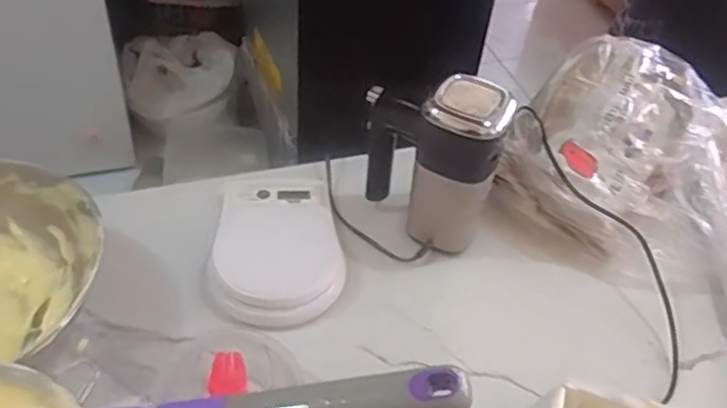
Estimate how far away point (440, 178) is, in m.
0.663
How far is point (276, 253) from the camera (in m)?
0.693
